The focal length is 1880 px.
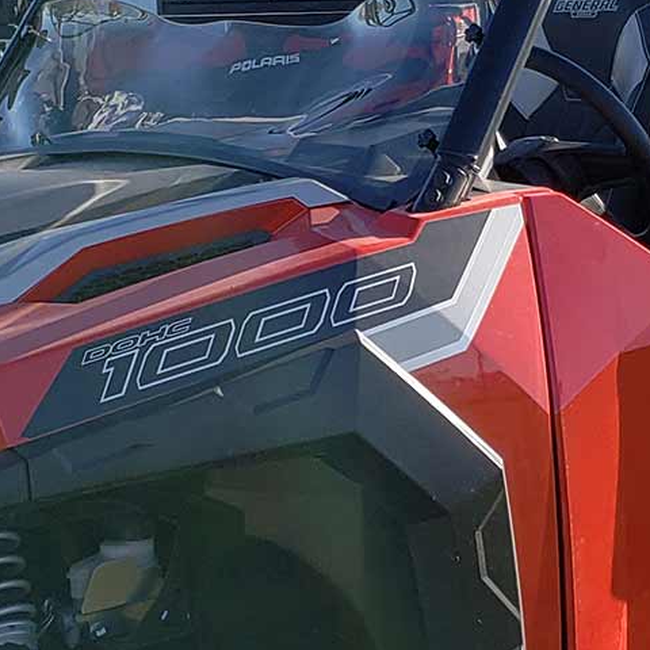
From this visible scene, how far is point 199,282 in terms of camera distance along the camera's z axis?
232 centimetres

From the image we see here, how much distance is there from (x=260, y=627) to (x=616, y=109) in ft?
3.11

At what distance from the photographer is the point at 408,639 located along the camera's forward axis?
2435 mm

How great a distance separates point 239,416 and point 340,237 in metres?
0.28

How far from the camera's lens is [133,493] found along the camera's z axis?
7.62ft

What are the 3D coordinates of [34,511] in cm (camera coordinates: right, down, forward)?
(-35, 22, 223)

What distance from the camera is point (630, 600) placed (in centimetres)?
257

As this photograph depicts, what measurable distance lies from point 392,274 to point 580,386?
31 cm

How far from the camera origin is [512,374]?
7.90 ft

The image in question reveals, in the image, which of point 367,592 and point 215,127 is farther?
point 215,127

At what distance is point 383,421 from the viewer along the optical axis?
231 cm

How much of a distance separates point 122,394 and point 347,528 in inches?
14.3

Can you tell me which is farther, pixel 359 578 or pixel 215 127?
pixel 215 127

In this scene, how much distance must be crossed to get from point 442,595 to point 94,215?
684 mm

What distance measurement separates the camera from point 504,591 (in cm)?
242

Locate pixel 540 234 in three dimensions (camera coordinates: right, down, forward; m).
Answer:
(0.28, -0.12, 2.47)

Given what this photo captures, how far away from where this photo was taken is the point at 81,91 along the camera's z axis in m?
3.13

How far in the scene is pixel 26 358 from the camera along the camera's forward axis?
7.21 feet

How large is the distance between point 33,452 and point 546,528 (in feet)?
2.28

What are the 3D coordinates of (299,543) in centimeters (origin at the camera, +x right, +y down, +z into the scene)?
(-3, 28, 237)
